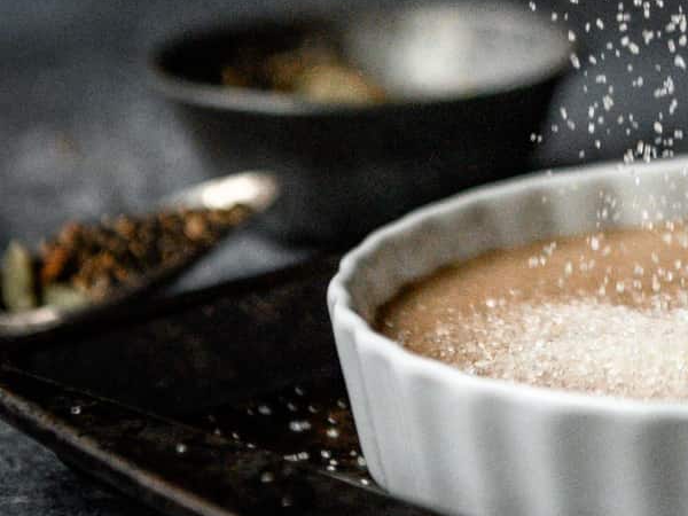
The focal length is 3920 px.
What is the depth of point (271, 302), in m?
0.589
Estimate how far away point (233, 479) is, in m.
0.509
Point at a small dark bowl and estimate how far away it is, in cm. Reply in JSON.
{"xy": [388, 140], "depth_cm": 68.1}
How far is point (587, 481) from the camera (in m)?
0.505
